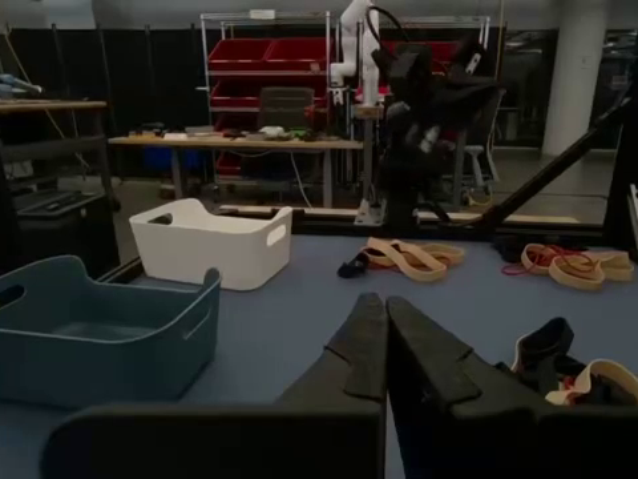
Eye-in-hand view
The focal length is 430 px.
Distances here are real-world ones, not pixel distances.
distance between pixel (295, 143) and pixel (43, 24) = 2.61 metres.
pixel (43, 24) minus pixel (314, 92) depth = 0.75 metres.
pixel (527, 119) distance to camera = 3.61 metres.
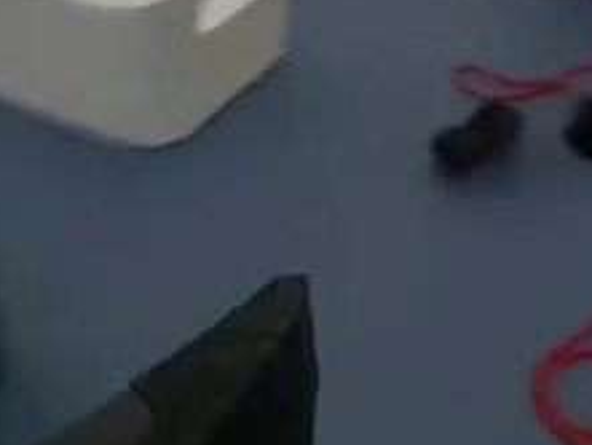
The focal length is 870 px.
distance between pixel (105, 180) and pixel (571, 325) = 0.22 metres.
pixel (312, 226) minus pixel (571, 325) depth = 0.05 metres.
pixel (443, 202) distance to camera = 0.39 metres.
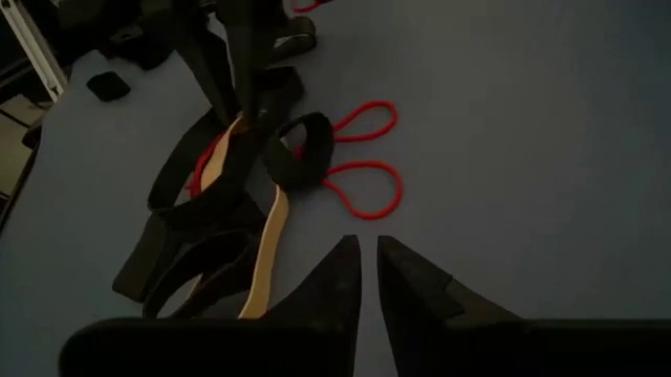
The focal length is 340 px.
distance between pixel (327, 285) and pixel (593, 108) = 0.17 metres.
pixel (217, 287) minus pixel (327, 285) depth = 0.09 metres.
pixel (593, 108) distance to camera = 0.16 metres.
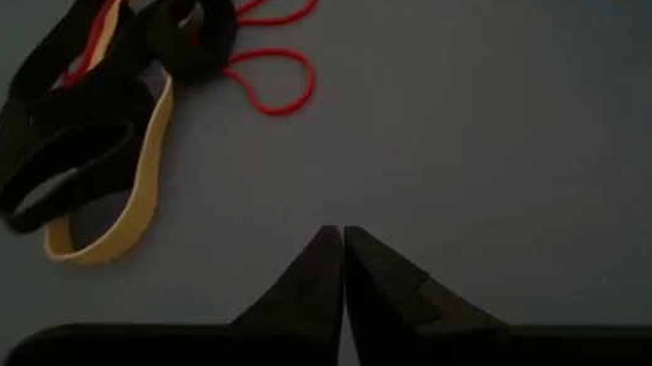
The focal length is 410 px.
distance between pixel (370, 96) and pixel (637, 233) = 0.10 metres.
pixel (408, 9) minus pixel (545, 95) depth = 0.03 metres.
pixel (623, 173) distance to camera = 0.14 metres.
